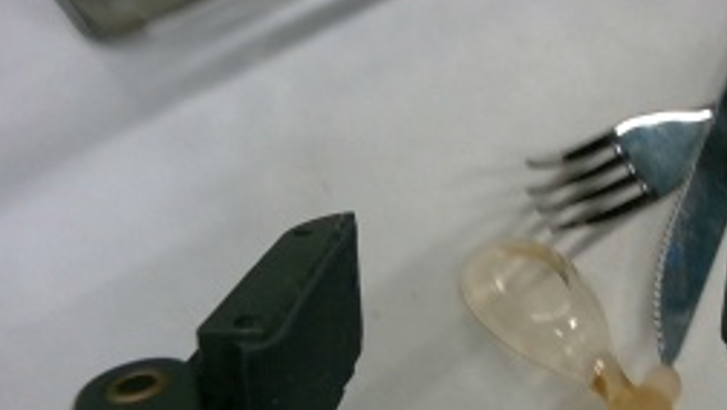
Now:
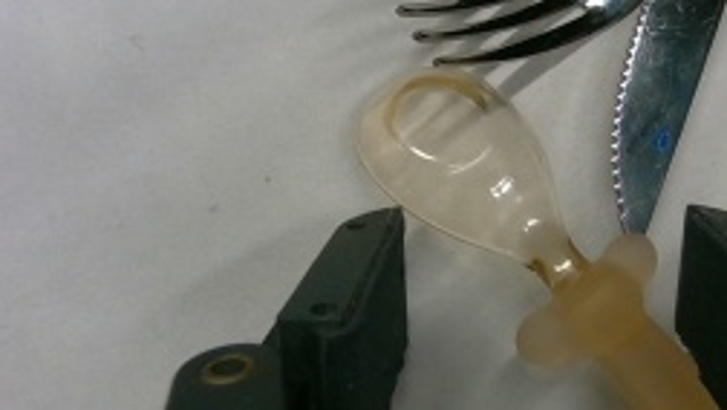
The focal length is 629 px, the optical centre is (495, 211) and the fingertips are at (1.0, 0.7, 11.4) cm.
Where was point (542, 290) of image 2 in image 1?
[598, 403]
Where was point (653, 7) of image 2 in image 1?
[686, 195]
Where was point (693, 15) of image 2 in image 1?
[715, 203]
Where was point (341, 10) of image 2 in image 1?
[469, 177]
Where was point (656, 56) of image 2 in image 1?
[686, 232]
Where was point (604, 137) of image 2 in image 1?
[646, 288]
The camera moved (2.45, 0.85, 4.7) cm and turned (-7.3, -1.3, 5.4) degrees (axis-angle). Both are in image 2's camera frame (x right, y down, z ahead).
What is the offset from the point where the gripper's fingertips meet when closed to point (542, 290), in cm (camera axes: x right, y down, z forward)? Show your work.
Same point in image 1: (598, 403)
Lens distortion: small
With the camera's turn undone = (598, 403) rotated by (7.3, 1.3, -5.4) degrees = (623, 308)
Parallax in x = 623 - 542 = 81 px
Pixels from centre = 623 - 495 = 128 px
Depth = (focal length * move right - pixels from centre * move ahead) / parallax = (629 * 2.45 - 128 * 4.7) / 81 = (1541.05 - 601.6) / 81 = 939.45 / 81 = 11.6 cm
Right of the camera = (x - centre x) * depth / focal length = (542 - 495) * 11.6 / 629 = 0.9 cm
Down from the camera = (y - centre y) * depth / focal length = (290 - 211) * 11.6 / 629 = 1.5 cm
Offset = (right, down, depth) - fingertips = (0.9, 1.5, 11.6) - (1.0, 0.7, 11.4) = (-0.1, 0.8, 0.2) cm
Between the fingers? yes
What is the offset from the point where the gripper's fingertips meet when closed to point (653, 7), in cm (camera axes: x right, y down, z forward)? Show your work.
Same point in image 1: (686, 195)
Lens distortion: small
With the camera's turn undone = (686, 195) rotated by (7.3, 1.3, -5.4) degrees = (698, 95)
Parallax in y = 95 - 7 = 88 px
Pixels from centre = 95 - 211 = -116 px
Depth = (focal length * move down - pixels from centre * move ahead) / parallax = (629 * 0.85 - (-116) * 4.7) / 88 = (534.65 - (-545.2)) / 88 = 1079.85 / 88 = 12.3 cm
Right of the camera = (x - centre x) * depth / focal length = (653 - 495) * 12.3 / 629 = 3.1 cm
Down from the camera = (y - centre y) * depth / focal length = (7 - 211) * 12.3 / 629 = -4.0 cm
Offset = (right, down, depth) - fingertips = (3.1, -4.0, 12.3) - (1.0, 0.7, 11.4) = (2.1, -4.7, 0.9) cm
Between the fingers? no
